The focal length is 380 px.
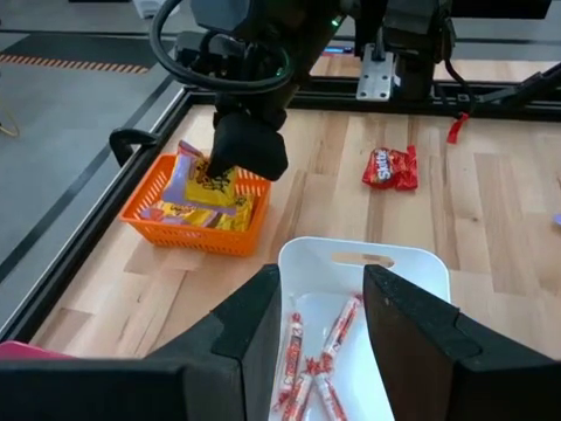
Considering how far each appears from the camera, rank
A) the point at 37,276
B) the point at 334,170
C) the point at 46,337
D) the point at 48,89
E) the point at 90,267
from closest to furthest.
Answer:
the point at 46,337
the point at 90,267
the point at 334,170
the point at 37,276
the point at 48,89

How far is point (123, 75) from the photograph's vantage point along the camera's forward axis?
2.657m

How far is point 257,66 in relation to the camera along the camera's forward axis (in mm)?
314

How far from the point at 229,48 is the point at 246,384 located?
299mm

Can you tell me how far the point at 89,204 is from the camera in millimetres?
1802

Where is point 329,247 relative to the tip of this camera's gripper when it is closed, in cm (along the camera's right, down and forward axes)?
(3.0, 1.2, 22.4)

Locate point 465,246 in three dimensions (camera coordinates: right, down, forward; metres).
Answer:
(0.202, 0.039, 0.406)

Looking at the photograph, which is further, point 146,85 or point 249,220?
point 146,85

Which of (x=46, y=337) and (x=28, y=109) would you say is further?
(x=28, y=109)

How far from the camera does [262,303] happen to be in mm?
79

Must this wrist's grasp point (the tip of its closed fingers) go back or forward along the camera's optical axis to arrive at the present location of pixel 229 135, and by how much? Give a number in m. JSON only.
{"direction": "forward", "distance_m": 0.184}

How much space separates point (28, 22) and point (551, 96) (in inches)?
172.17

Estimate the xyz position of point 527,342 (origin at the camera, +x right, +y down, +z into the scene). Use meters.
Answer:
(0.221, 0.118, 0.330)

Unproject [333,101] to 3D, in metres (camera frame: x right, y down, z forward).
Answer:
(0.084, -0.172, 0.596)

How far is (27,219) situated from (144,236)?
1693mm

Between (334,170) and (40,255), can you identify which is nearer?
(334,170)

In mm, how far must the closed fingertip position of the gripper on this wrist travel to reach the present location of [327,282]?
264

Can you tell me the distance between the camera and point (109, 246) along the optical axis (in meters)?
0.460

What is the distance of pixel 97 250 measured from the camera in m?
0.456

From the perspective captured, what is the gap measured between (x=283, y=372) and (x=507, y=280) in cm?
24.2

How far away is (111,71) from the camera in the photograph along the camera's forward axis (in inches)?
106.99

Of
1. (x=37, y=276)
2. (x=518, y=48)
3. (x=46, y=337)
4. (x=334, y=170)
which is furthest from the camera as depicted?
(x=518, y=48)

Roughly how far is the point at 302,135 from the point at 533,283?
35.0cm

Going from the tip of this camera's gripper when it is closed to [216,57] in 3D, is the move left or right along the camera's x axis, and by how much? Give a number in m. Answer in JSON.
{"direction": "left", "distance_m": 0.064}

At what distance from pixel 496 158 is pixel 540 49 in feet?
8.092

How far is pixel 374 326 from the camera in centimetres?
9.4

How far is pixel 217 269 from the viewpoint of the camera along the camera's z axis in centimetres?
42.0
